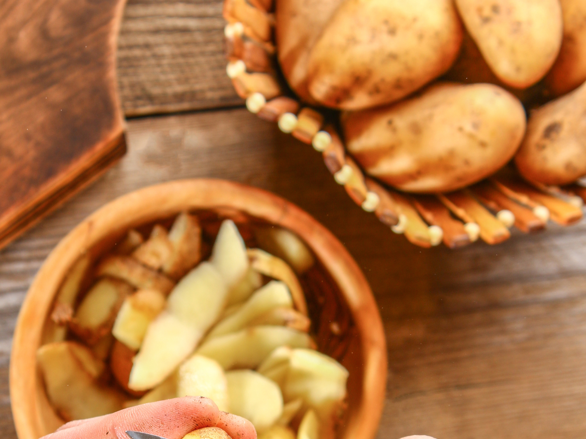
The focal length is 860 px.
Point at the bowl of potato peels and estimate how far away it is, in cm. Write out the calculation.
Pixel: (204, 318)
Edges: (23, 302), (383, 338)
Size in the image = √((383 − 23)² + (338 − 302)²) = 362 px
Real size ≈ 18.2 cm
Distance = focal length × real size ÷ size in the image = 860 × 18.2 ÷ 362 = 43.2 cm
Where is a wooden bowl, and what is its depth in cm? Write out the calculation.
Pixel: (215, 203)
Edges: (32, 284), (377, 309)
Size in the image = √((377 − 32)² + (309 − 284)²) = 346 px
Real size ≈ 17.3 cm
Distance = focal length × real size ÷ size in the image = 860 × 17.3 ÷ 346 = 43.0 cm
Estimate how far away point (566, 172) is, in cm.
41.2
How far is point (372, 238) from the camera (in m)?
0.484
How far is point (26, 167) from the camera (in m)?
0.467
